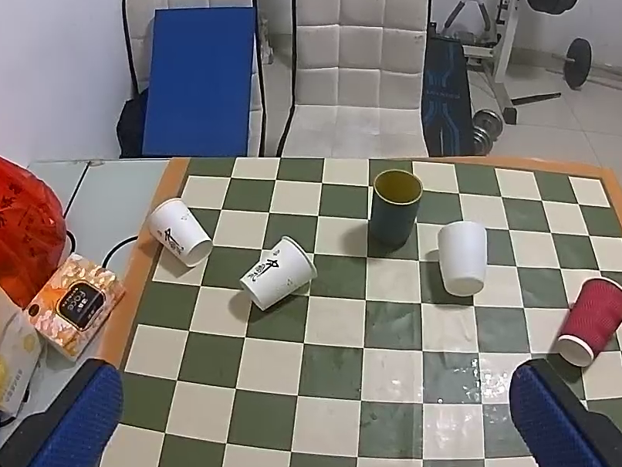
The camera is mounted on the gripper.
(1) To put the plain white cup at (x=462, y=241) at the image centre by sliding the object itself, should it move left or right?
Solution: left
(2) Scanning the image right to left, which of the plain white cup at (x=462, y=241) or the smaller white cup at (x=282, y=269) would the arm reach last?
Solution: the smaller white cup
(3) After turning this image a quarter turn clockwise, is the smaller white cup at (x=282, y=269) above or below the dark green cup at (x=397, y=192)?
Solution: above
